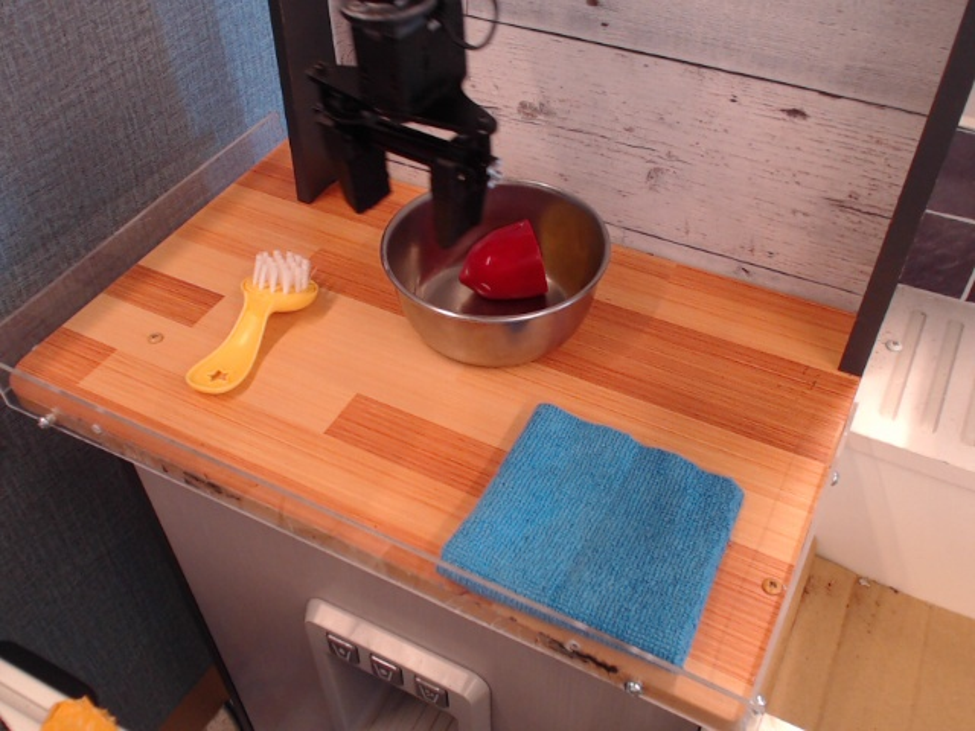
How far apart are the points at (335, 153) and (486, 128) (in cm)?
8.8
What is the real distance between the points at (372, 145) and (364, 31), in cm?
6.2
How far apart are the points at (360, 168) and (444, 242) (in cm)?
5.8
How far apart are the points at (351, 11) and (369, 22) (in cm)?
1.0
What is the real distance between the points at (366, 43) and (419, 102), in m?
0.033
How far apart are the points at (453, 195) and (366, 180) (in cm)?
6.8
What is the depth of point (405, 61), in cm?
38.4
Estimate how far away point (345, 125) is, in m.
0.431
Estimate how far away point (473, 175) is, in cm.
40.7
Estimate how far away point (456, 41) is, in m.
0.408
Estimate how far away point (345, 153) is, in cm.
43.7
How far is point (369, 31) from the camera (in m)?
0.382
